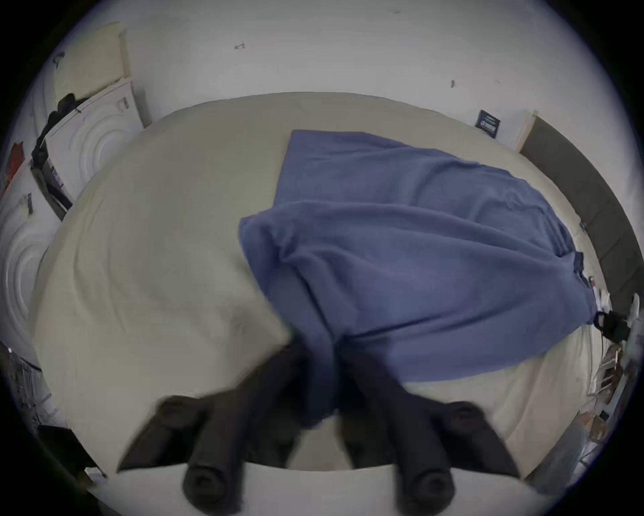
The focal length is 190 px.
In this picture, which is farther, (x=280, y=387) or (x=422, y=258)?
(x=422, y=258)

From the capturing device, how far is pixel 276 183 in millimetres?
183

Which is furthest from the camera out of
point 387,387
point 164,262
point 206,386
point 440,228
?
point 440,228

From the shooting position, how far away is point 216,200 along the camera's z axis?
170 millimetres

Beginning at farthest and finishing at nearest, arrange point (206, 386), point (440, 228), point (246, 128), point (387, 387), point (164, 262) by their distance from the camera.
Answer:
point (246, 128) → point (440, 228) → point (164, 262) → point (206, 386) → point (387, 387)

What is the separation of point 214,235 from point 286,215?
0.066 meters

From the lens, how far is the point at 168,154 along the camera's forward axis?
249mm

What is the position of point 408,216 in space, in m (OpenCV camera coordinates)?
(0.078, -0.039, 0.159)

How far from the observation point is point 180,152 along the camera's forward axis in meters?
0.246

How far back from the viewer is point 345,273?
0.433 feet

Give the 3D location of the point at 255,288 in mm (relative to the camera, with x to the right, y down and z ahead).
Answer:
(-46, 20, 124)

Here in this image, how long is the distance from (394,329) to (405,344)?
1.6 cm

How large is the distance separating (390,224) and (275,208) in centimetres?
10.0

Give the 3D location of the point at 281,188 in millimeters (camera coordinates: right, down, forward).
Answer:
(-41, -71, 180)

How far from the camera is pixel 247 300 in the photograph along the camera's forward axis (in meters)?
0.119

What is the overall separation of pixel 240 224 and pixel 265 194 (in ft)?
0.142

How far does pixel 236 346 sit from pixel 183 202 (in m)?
0.170

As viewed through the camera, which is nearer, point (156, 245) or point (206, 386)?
point (206, 386)

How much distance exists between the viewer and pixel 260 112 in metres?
0.352

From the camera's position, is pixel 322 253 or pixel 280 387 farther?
pixel 322 253

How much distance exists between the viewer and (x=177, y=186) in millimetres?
187

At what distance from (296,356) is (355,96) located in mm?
785

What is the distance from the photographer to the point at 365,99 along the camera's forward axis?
50.5 cm
